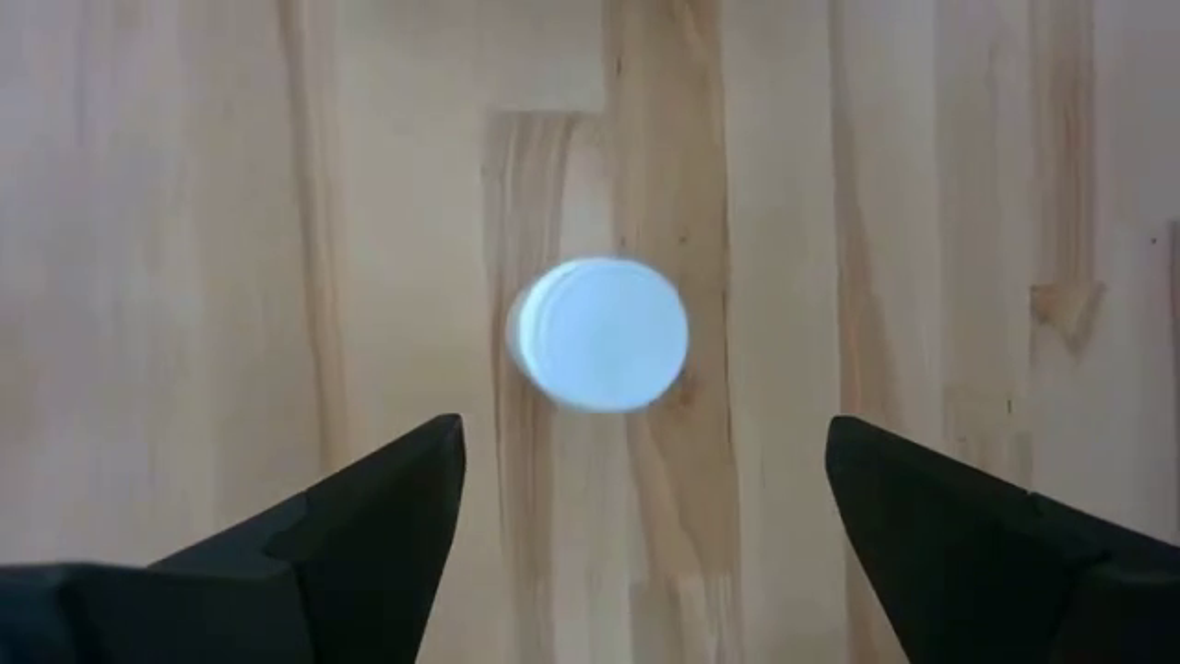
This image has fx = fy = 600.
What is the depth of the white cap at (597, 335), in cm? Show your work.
True size: about 3.7 cm
Edges: (597, 257), (597, 412)
Apparent size = 412 - 257 = 155 px
Depth = focal length * true size / apparent size = 600 * 3.7 / 155 = 14.3 cm
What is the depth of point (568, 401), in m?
0.145
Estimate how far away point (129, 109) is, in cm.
17.9
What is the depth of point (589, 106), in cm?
21.6
